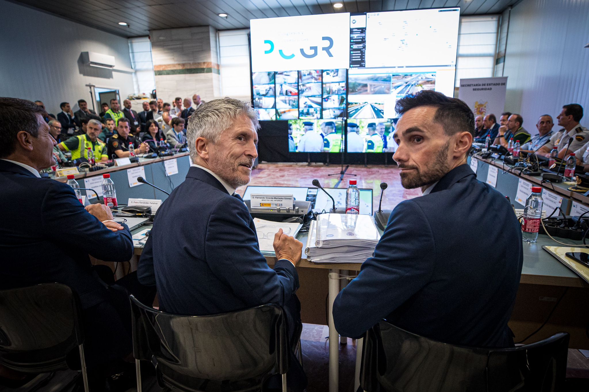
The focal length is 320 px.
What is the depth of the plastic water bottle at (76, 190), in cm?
246.5
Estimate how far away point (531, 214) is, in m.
1.506
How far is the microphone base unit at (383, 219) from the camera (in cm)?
168.8
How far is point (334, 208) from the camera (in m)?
1.715
